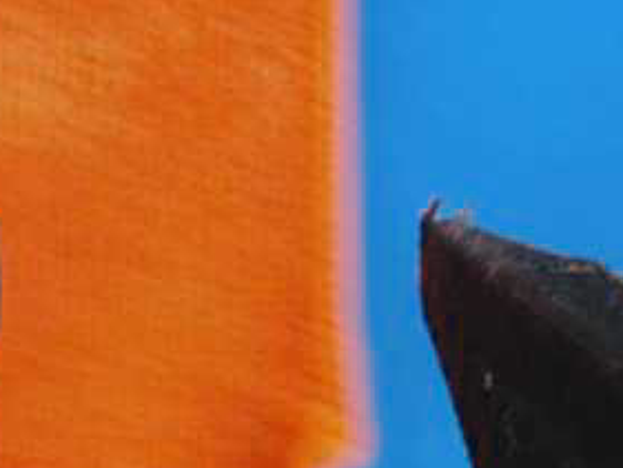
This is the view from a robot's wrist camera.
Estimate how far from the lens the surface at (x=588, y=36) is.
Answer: About 242mm
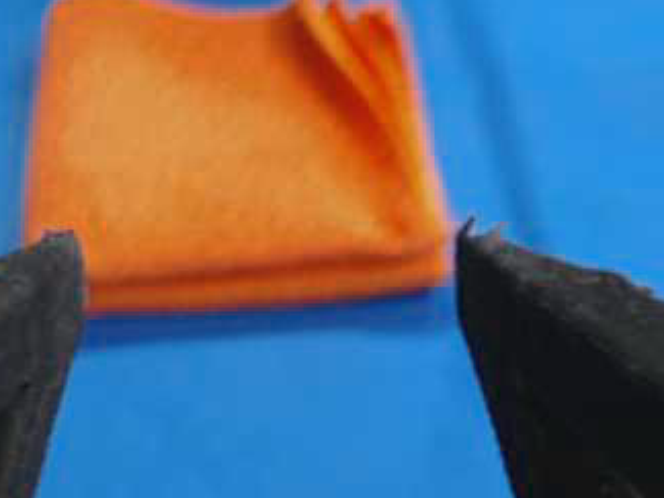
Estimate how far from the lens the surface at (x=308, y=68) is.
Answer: About 492mm
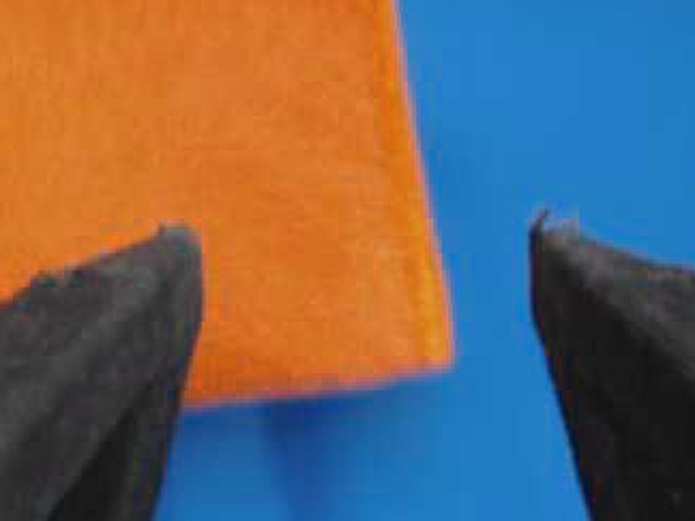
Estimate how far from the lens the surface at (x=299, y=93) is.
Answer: About 255mm
